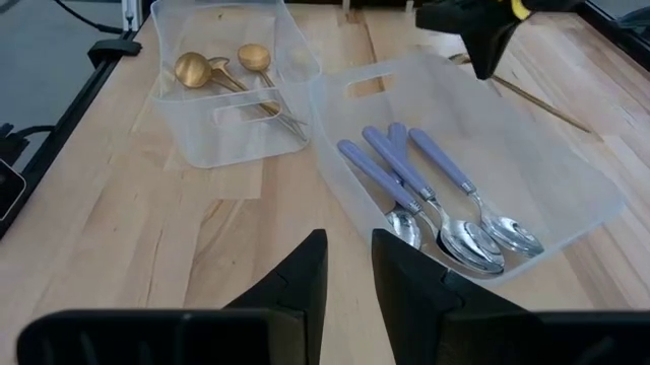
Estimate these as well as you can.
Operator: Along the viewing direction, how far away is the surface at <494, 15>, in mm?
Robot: About 266 mm.
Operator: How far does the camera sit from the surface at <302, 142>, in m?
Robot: About 0.335 m.
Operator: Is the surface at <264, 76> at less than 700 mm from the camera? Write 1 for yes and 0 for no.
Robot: 1
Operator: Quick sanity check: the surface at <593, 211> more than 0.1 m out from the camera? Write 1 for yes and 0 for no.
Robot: 1
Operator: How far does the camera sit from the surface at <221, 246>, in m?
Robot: About 0.263 m.
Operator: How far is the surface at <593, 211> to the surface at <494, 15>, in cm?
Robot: About 20.4 cm.
